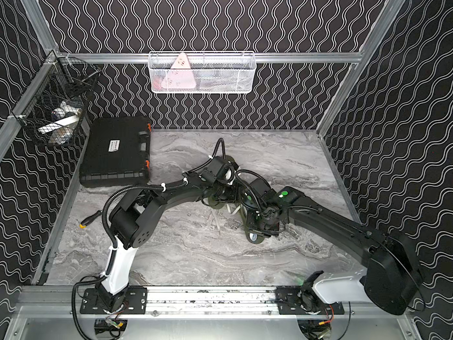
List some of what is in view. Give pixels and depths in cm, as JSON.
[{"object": "white wire basket", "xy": [219, 75], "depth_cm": 96.6}, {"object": "white items in black basket", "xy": [64, 118], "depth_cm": 76.1}, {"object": "screwdriver black yellow handle", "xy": [87, 219], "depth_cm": 91.5}, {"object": "black wire basket", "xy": [54, 110], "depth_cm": 85.6}, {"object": "black tool case", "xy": [117, 151], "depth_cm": 105.4}, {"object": "pink triangle card", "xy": [173, 78], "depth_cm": 89.7}]
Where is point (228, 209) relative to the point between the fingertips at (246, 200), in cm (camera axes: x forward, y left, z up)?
5.5, 5.7, -4.3
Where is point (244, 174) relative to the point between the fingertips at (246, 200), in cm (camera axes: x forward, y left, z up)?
-6.1, 2.0, 10.3
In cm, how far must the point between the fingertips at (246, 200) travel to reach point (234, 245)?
16.7
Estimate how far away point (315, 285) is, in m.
0.642
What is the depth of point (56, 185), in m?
0.978
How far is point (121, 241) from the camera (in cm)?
55.6
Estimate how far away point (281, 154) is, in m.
1.144
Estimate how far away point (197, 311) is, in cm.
75.1
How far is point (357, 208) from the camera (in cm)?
99.8
